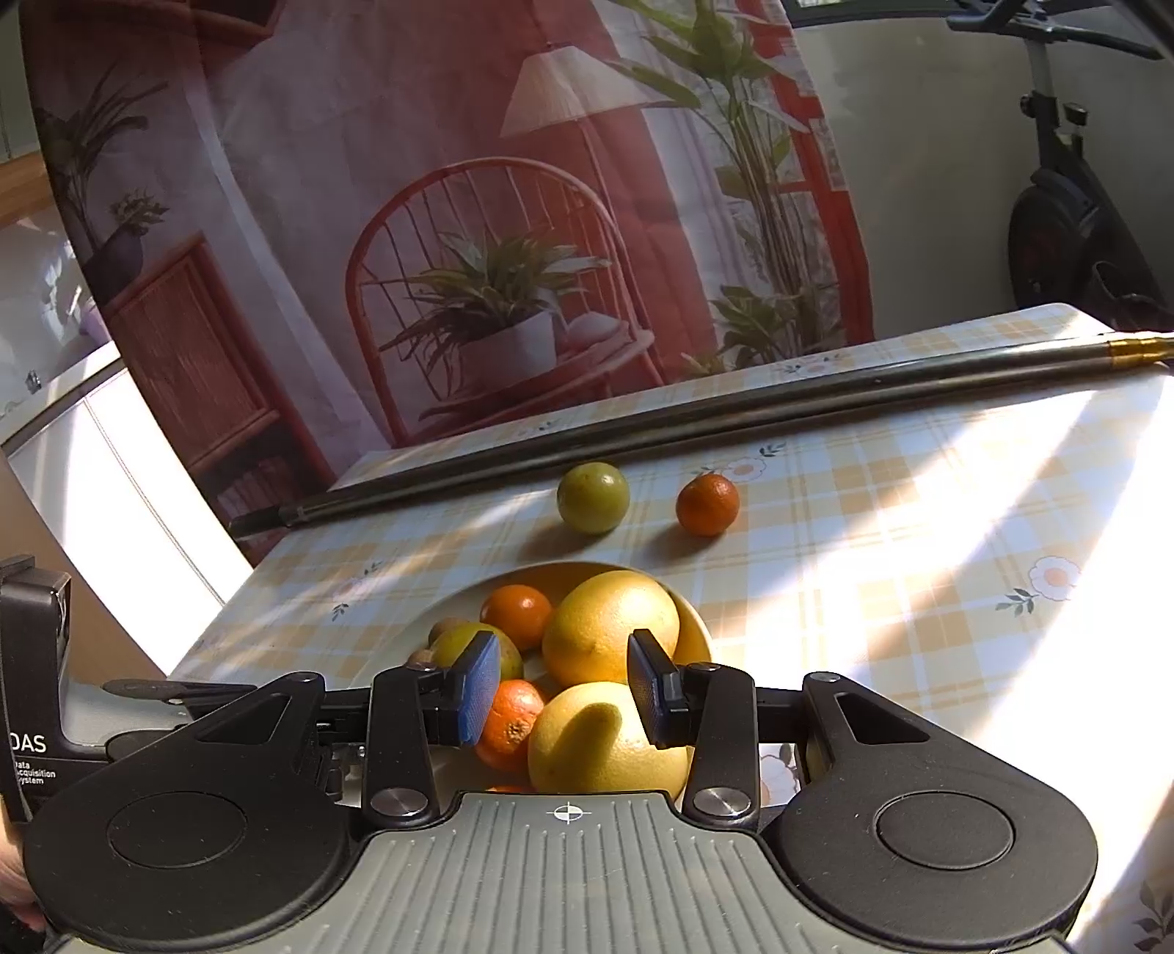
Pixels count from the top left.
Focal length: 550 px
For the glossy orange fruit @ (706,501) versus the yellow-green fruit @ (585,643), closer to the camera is the yellow-green fruit.
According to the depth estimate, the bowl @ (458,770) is 231 mm from the camera.
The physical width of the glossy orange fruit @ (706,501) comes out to 38 mm.
